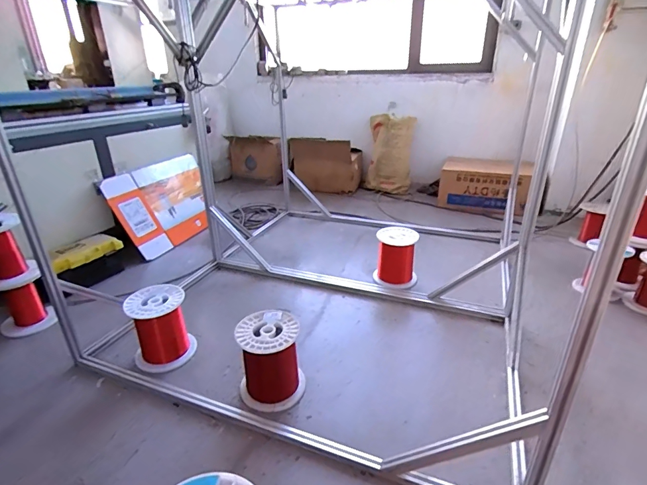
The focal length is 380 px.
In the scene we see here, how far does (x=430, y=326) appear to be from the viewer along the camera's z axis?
1519 mm

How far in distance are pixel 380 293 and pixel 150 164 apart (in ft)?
4.904

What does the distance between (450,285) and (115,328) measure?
1361mm

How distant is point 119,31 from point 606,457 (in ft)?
9.982

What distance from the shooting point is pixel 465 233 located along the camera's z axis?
2167mm

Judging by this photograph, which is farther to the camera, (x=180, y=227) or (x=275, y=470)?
(x=180, y=227)

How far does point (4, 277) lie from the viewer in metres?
1.454

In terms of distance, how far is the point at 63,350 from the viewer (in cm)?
138.3

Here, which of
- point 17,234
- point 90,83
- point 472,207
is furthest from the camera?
point 472,207

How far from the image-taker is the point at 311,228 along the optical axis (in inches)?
91.29

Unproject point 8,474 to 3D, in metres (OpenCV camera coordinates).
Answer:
(-0.840, 0.619, 1.003)

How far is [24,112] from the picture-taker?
1840mm

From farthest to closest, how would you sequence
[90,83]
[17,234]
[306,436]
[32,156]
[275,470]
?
[90,83] > [32,156] > [17,234] > [306,436] > [275,470]

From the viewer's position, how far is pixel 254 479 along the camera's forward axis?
93.8 cm

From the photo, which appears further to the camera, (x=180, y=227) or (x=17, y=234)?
(x=180, y=227)

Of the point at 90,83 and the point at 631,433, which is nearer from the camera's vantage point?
the point at 631,433

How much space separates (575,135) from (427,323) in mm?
1536

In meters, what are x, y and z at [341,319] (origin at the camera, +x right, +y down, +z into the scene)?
(0.073, 0.320, 1.558)

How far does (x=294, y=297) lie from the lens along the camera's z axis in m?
1.709

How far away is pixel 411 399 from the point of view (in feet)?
3.979

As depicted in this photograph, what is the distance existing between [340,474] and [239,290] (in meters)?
0.978

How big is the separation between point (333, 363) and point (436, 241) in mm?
1074

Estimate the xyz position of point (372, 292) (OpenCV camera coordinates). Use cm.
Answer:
(22.9, 23.2, 174.4)
